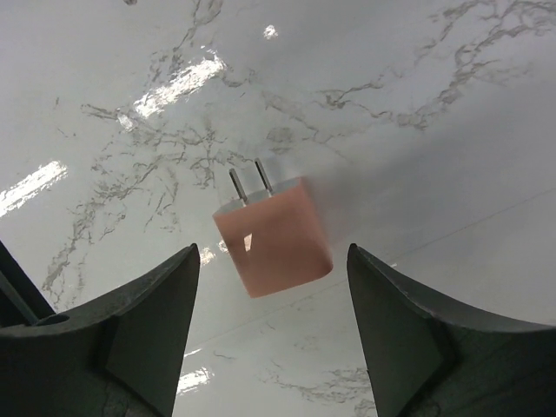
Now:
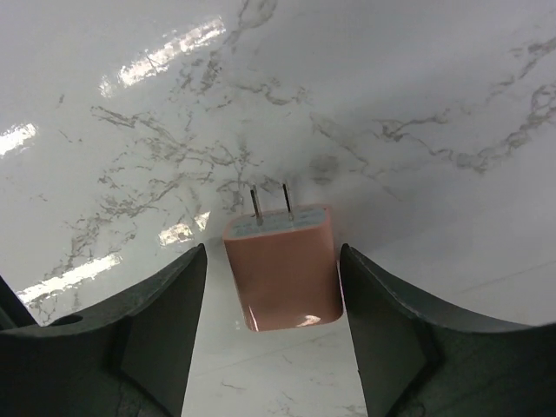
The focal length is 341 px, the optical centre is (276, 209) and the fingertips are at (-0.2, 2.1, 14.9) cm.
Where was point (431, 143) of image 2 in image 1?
[371, 107]
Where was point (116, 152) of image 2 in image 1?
[104, 142]
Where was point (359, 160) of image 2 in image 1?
[309, 129]
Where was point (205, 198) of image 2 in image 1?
[181, 176]
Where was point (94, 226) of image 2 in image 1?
[90, 210]
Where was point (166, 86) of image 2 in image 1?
[140, 81]
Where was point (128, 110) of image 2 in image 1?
[111, 105]
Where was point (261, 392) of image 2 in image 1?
[251, 360]
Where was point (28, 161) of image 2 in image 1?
[34, 157]
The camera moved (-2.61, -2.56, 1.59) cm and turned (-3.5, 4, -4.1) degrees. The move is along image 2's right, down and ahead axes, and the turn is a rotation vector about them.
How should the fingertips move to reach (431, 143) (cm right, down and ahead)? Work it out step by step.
Match in image 1: (371, 107)
Lens distortion: small
With the camera's turn undone = (371, 107) rotated by (3.5, -4, 4.1) degrees = (355, 92)
Parallax in x = 355 - 431 = -76 px
Pixels from centre = 355 - 276 = 79 px
Depth = (focal length * move right - pixels from centre * move ahead) / parallax = (341 * (-2.61) - 79 * 1.59) / (-76) = (-890.01 - 125.61) / (-76) = -1015.62 / (-76) = 13.4 cm
Right of the camera = (x - centre x) * depth / focal length = (431 - 276) * 13.4 / 341 = 6.1 cm
Down from the camera = (y - centre y) * depth / focal length = (143 - 209) * 13.4 / 341 = -2.6 cm
From the fingertips = (right, down, depth) - fingertips = (6.1, -2.6, 13.4) - (-0.2, 2.1, 14.9) = (6.3, -4.7, -1.5) cm
Between the fingers? no
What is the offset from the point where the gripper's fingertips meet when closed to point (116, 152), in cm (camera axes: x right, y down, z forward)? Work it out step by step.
Match in image 1: (104, 142)
Lens distortion: small
With the camera's turn undone = (104, 142) rotated by (3.5, -4, 4.1) degrees = (76, 103)
Parallax in y = 103 - 152 = -49 px
Pixels from centre = 103 - 209 = -106 px
Depth = (focal length * move down - pixels from centre * move ahead) / parallax = (341 * (-2.56) - (-106) * 1.59) / (-49) = (-872.96 - (-168.54)) / (-49) = -704.42 / (-49) = 14.4 cm
Right of the camera = (x - centre x) * depth / focal length = (116 - 276) * 14.4 / 341 = -6.8 cm
Down from the camera = (y - centre y) * depth / focal length = (152 - 209) * 14.4 / 341 = -2.4 cm
From the fingertips = (right, down, depth) - fingertips = (-6.8, -2.4, 14.4) - (-0.2, 2.1, 14.9) = (-6.6, -4.5, -0.5) cm
Between the fingers? no
